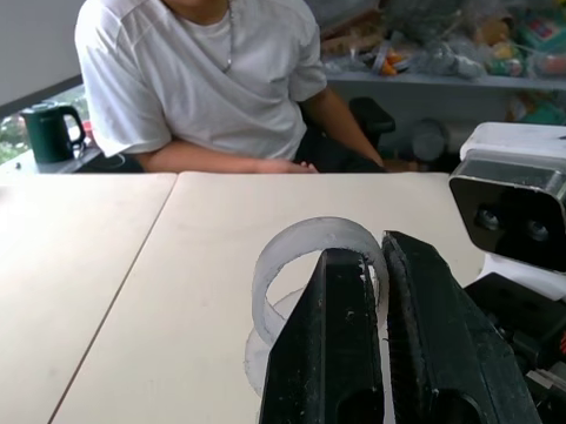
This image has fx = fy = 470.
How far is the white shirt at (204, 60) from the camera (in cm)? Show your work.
True span ≈ 45.3 cm
Edge pixels: (78, 58), (320, 63)
Apparent span = √((320 − 78)² + (63 − 58)²) = 242 px
Distance from the camera = focal length × true span ÷ apparent span = 470 × 45.3 ÷ 242 = 88.0 cm
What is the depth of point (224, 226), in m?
0.53
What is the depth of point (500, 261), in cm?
18.5
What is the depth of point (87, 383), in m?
0.33
